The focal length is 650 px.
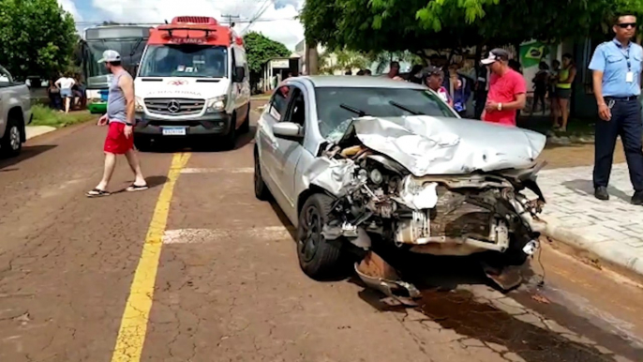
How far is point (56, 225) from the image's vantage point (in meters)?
6.95

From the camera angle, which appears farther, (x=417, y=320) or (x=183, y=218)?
(x=183, y=218)

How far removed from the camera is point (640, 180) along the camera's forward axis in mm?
7199

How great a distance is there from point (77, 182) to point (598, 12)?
8.74 metres

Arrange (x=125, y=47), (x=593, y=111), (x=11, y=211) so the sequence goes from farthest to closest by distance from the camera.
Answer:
(x=125, y=47) → (x=593, y=111) → (x=11, y=211)

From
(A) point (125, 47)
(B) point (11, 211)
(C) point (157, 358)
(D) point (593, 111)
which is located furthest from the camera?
(A) point (125, 47)

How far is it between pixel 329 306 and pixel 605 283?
7.78ft

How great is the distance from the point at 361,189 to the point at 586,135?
1065 centimetres

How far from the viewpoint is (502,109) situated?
7098 mm

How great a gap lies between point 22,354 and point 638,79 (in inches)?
259

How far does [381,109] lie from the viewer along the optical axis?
615cm

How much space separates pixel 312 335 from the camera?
13.7 feet

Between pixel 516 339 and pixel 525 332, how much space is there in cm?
16

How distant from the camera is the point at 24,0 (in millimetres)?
29625

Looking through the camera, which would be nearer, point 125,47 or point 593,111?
point 593,111

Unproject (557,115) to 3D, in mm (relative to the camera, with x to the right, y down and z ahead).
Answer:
(5488, -1517, 15031)

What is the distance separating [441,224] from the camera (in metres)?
4.52

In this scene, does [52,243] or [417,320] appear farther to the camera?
[52,243]

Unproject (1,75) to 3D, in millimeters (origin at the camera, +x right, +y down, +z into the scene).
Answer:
(-6093, -2007, 12289)

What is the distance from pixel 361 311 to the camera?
4.58 metres

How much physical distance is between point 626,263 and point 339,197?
8.55ft

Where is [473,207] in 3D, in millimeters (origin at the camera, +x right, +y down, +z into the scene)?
(1074, 188, 4551)

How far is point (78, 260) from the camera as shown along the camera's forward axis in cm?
572
